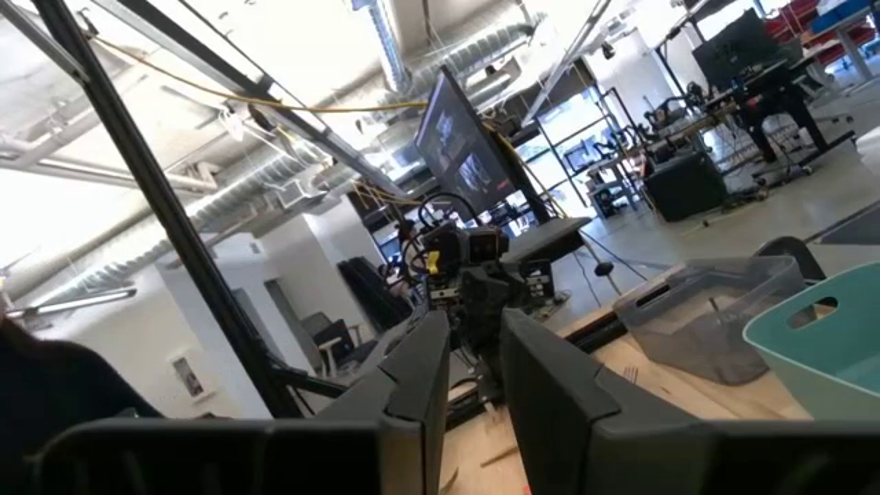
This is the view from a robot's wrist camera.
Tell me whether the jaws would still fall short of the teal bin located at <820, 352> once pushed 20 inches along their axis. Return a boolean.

False

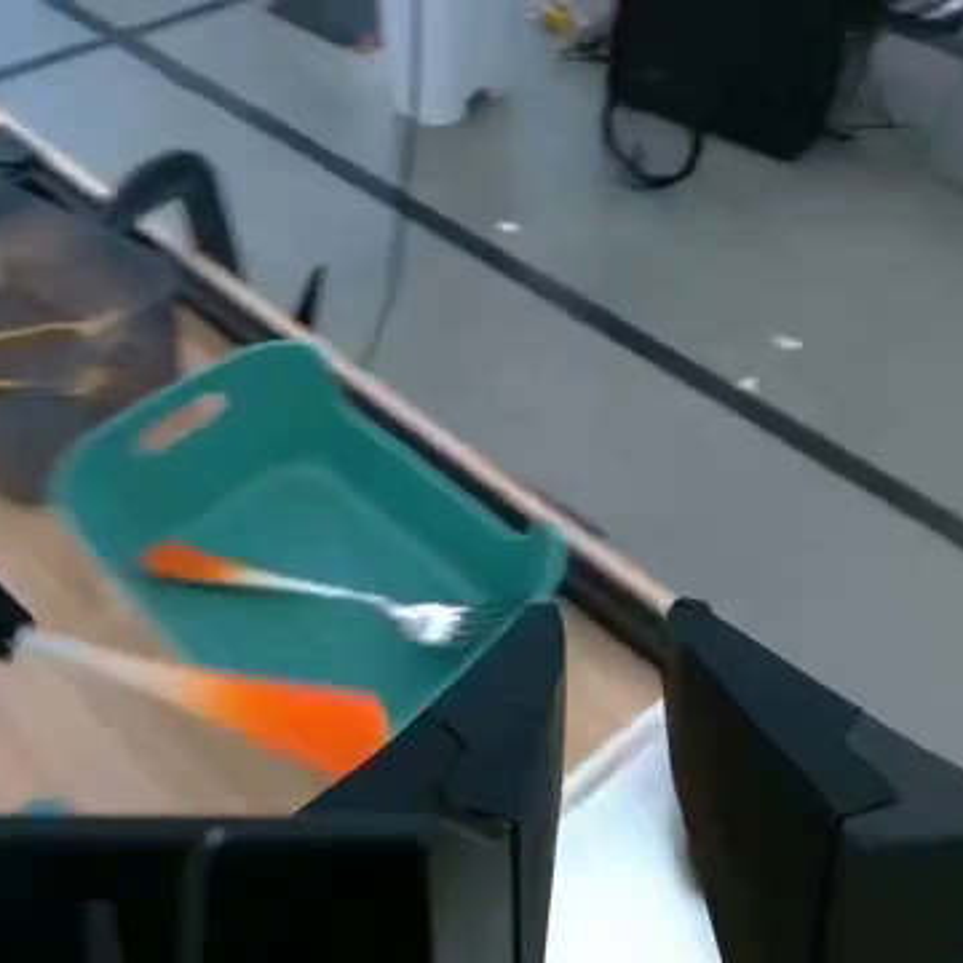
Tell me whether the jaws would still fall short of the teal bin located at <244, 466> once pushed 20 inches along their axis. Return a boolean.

False

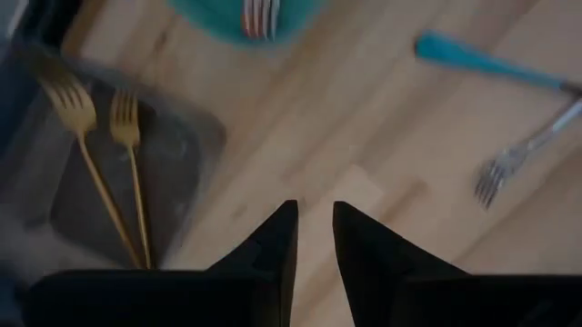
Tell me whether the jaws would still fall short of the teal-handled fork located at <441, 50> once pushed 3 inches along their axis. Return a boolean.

True

